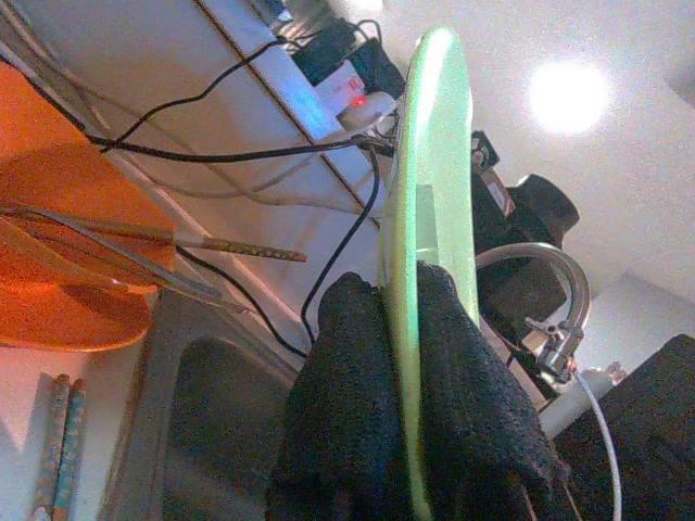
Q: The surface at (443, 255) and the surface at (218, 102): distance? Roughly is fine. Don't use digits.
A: thirty-four centimetres
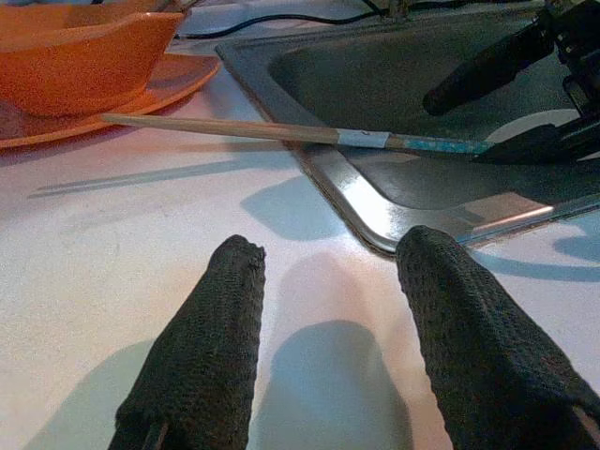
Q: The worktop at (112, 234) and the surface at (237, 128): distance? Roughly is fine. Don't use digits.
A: eight centimetres
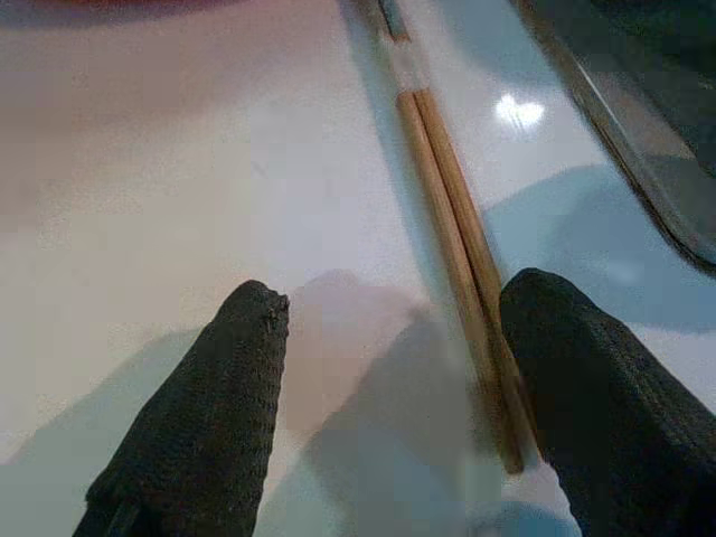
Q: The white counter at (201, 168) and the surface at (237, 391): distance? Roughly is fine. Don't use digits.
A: ten centimetres
